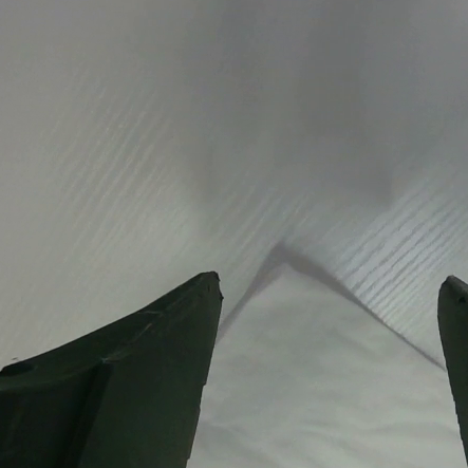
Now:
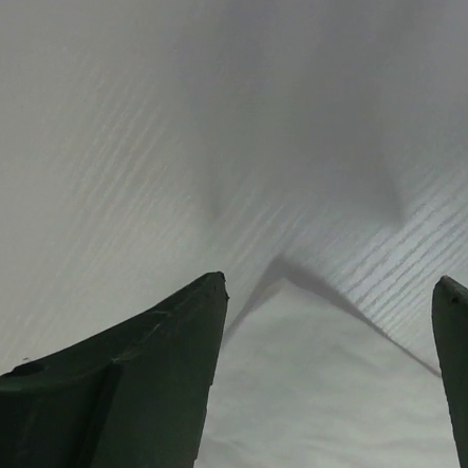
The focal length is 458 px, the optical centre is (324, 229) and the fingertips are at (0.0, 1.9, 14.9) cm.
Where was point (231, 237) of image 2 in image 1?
[235, 223]
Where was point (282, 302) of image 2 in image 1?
[283, 287]
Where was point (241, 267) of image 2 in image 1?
[244, 253]
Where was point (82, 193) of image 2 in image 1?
[92, 181]
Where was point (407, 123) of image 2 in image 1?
[400, 115]
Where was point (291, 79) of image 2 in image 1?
[291, 73]
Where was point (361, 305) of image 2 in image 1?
[358, 291]
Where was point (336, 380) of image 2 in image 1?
[334, 366]
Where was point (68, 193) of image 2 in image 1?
[77, 181]
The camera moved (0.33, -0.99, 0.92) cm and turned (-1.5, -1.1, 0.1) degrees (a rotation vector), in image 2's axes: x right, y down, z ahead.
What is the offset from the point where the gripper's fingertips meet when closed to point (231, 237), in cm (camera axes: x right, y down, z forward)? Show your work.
Same point in image 1: (235, 223)
Lens distortion: small
Corrected for the turn = (235, 223) rotated by (1.5, 1.1, -0.1) degrees = (244, 211)
Shift in y = 211 - 237 = -26 px
Pixels from centre = 211 - 229 = -18 px
Depth = (focal length · move down - pixels from centre · move ahead) / shift = (458 · (-0.99) - (-18) · 0.92) / (-26) = (-453.42 - (-16.56)) / (-26) = -436.86 / (-26) = 16.8 cm
Right of the camera = (x - centre x) · depth / focal length = (231 - 324) · 16.8 / 458 = -3.4 cm
Down from the camera = (y - centre y) · depth / focal length = (237 - 229) · 16.8 / 458 = 0.3 cm
Offset = (right, down, depth) - fingertips = (-3.4, 0.3, 16.8) - (0.0, 1.9, 14.9) = (-3.4, -1.6, 1.9) cm
Is that point where the fingertips would close? no
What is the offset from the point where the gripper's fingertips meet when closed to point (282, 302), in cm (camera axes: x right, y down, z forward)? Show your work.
Same point in image 1: (283, 287)
Lens distortion: small
Corrected for the turn = (283, 287) rotated by (1.5, 1.1, -0.1) degrees = (292, 275)
Shift in y = 275 - 302 = -27 px
Pixels from centre = 275 - 229 = 46 px
Depth = (focal length · move down - pixels from centre · move ahead) / shift = (458 · (-0.99) - 46 · 0.92) / (-27) = (-453.42 - 42.32) / (-27) = -495.74 / (-27) = 18.4 cm
Right of the camera = (x - centre x) · depth / focal length = (282 - 324) · 18.4 / 458 = -1.7 cm
Down from the camera = (y - centre y) · depth / focal length = (302 - 229) · 18.4 / 458 = 2.9 cm
Offset = (right, down, depth) - fingertips = (-1.7, 2.9, 18.4) - (0.0, 1.9, 14.9) = (-1.7, 1.0, 3.5) cm
Is that point where the fingertips would close? no
